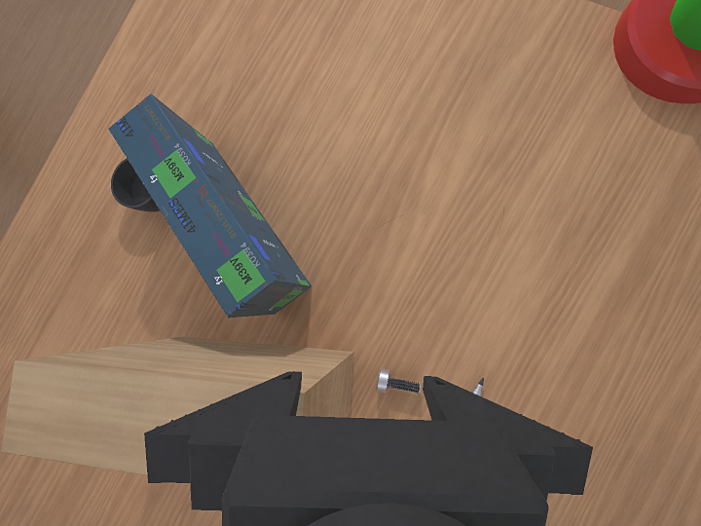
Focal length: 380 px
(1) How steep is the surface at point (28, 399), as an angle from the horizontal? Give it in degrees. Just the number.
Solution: 0
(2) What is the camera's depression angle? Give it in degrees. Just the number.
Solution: 79
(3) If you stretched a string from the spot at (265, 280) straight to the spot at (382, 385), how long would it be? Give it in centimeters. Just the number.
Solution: 10
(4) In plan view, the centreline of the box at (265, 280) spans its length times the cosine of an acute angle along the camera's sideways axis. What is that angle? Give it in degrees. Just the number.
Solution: 54
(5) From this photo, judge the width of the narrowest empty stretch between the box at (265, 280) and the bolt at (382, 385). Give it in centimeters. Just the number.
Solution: 7
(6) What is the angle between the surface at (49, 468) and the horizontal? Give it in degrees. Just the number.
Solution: 0
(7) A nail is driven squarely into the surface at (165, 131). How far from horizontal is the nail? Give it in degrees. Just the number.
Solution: 90
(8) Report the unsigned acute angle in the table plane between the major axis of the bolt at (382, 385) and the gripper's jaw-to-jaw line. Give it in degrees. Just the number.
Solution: 8
